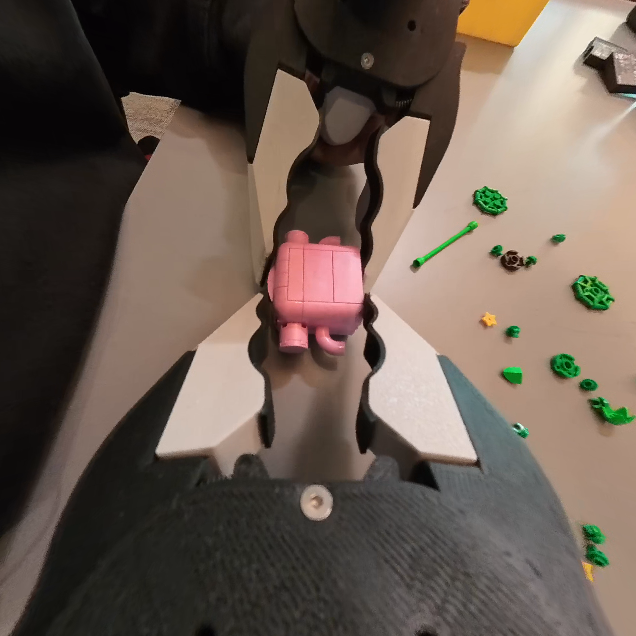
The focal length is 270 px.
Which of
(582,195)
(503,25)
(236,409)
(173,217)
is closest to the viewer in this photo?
(236,409)

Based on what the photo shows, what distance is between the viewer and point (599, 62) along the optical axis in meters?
0.34

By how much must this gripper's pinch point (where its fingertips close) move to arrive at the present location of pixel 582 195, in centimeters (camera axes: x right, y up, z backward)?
(24.6, 9.9, -9.6)

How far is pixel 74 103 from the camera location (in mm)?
160

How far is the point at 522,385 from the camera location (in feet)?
0.56

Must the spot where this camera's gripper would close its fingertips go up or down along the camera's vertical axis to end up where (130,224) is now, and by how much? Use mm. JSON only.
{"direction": "up", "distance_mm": 50}

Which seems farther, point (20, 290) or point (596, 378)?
point (596, 378)

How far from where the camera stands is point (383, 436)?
0.07 meters

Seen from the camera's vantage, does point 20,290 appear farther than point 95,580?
Yes

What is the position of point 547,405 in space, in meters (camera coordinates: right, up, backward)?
(0.144, -0.055, -0.167)

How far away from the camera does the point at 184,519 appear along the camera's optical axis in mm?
47

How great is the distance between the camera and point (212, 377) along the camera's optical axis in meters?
0.08

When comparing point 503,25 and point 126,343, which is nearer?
point 126,343

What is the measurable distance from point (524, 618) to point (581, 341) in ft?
0.72

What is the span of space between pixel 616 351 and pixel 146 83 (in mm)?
433

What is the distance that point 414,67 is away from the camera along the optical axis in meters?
0.12

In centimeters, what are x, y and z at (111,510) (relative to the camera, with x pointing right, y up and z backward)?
(-4.0, -3.8, -5.2)

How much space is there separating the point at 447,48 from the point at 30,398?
24.7 cm

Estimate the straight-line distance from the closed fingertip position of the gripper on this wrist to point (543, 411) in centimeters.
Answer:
15.8

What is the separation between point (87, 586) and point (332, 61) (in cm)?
17.7

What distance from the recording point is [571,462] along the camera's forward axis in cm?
15.5

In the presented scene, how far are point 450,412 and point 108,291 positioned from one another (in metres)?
0.19

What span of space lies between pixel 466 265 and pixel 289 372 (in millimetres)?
156

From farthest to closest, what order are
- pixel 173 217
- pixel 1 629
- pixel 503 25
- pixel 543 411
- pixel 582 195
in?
pixel 503 25 → pixel 582 195 → pixel 173 217 → pixel 543 411 → pixel 1 629

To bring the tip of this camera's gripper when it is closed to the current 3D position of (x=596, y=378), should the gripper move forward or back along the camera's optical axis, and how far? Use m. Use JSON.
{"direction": "forward", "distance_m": 0.025}

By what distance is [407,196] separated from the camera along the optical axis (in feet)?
0.47

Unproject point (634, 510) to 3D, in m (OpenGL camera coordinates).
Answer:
(0.177, -0.108, -0.149)
